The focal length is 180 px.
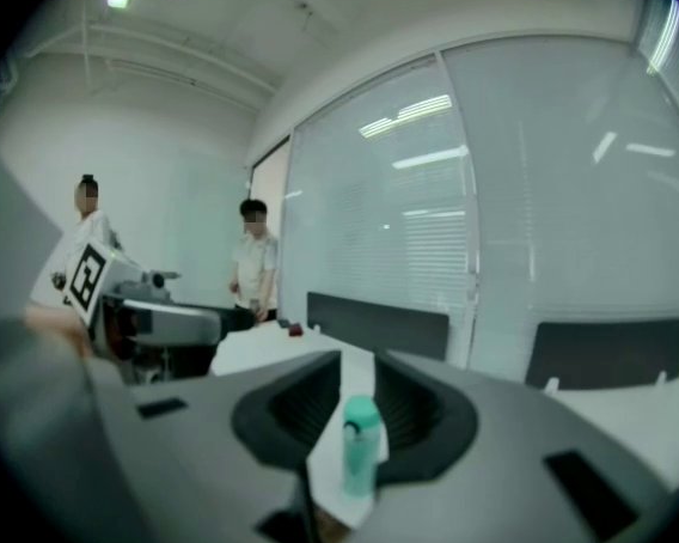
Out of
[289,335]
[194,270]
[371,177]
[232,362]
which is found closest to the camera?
[232,362]

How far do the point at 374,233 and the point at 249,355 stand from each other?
82.8 centimetres

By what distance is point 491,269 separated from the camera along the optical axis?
508 mm

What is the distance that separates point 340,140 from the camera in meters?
1.00

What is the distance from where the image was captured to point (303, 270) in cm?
120.8

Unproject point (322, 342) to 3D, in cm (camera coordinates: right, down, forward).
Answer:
(-9.7, 38.6, 94.6)

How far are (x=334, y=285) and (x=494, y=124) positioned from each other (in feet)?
3.57

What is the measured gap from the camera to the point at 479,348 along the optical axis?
52.8 centimetres

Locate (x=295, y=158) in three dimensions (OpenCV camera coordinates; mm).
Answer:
(-377, -934, 1332)

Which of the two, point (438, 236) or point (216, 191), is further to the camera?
point (216, 191)

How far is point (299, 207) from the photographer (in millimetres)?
1255

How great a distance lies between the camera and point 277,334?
1.03m

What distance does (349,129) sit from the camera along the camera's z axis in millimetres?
946

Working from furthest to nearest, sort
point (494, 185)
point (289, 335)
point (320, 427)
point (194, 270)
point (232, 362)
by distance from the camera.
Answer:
point (194, 270) > point (289, 335) > point (232, 362) > point (494, 185) > point (320, 427)

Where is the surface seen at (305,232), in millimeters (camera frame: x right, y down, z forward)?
(-233, -262, 1196)

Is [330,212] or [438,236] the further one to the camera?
[330,212]

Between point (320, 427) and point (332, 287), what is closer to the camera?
point (320, 427)

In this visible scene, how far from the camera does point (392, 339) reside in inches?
28.80

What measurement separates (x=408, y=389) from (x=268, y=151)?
2.29 metres

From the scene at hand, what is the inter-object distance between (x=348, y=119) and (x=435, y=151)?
686 millimetres

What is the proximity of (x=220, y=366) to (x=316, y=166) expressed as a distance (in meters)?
1.27

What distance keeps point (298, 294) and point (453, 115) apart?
1359 millimetres

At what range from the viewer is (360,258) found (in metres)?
0.89
